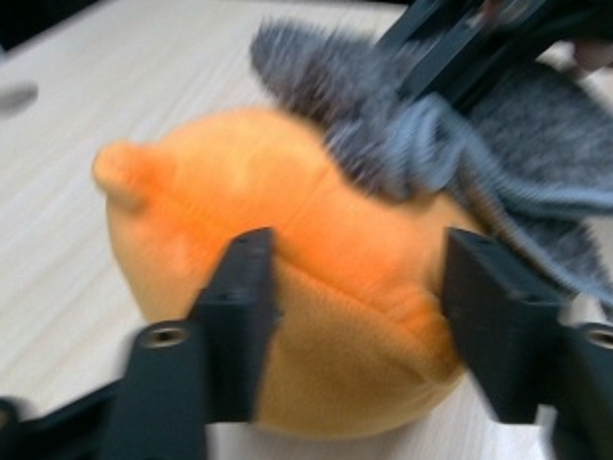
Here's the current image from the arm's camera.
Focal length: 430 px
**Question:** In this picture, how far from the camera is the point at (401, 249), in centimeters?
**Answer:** 9.6 cm.

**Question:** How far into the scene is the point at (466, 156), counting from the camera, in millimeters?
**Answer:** 132 mm.

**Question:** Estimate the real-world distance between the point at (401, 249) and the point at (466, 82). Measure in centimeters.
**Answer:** 6.3 cm.

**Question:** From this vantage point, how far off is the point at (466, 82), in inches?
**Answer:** 5.0 in.

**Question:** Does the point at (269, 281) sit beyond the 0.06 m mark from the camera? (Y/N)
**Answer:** Y.

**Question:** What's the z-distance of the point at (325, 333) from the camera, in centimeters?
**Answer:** 9.2 cm.

